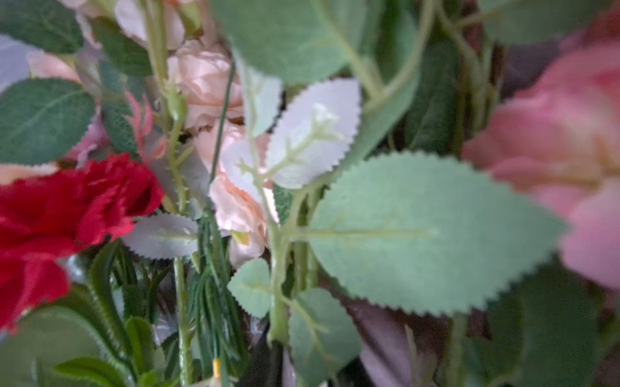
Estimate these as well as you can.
**Question:** Tell me the up/down offset of the red carnation near (61,210) relative to the end effector's line of sight in the wrist image. [millimeters]
**Answer:** up 54 mm

**Question:** Would you need to slide right to line up with the red carnation near (61,210)?
**Answer:** no

